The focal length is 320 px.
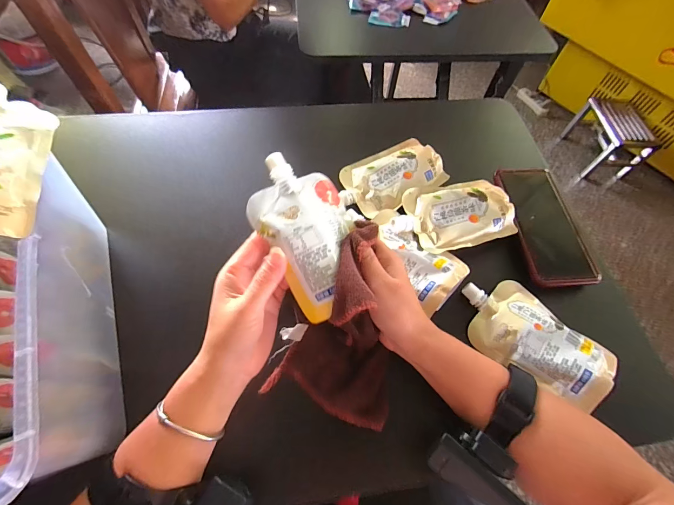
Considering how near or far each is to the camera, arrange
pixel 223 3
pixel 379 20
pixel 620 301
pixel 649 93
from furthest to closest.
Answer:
pixel 649 93 > pixel 223 3 > pixel 379 20 > pixel 620 301

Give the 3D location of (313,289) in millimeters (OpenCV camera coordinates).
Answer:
(-19, 32, 275)

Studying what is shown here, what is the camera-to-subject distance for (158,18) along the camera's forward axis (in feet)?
2.71

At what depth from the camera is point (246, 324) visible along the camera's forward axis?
24.9cm

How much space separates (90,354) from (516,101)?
231.9 cm

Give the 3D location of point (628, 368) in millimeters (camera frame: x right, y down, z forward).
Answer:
(350, 138, 380)

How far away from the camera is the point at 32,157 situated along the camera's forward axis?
24.4cm

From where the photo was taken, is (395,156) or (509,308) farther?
(395,156)

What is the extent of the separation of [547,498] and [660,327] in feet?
5.41

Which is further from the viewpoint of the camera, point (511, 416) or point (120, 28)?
point (120, 28)

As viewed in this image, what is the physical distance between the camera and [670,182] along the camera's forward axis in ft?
5.67

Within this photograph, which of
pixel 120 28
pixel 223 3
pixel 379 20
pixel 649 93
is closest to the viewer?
pixel 379 20

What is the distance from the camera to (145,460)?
0.752ft

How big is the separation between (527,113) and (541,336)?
2007 mm

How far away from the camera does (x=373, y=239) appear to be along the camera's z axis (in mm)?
302

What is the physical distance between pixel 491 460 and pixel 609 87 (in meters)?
2.20

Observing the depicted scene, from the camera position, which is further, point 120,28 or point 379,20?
point 120,28

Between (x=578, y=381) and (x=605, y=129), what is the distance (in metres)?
1.89

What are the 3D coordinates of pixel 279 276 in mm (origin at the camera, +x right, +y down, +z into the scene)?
(-45, 19, 257)

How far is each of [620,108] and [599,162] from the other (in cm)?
32.5

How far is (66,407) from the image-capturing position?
0.763ft

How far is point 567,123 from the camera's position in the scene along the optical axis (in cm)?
180.3

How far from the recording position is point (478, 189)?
0.40 m
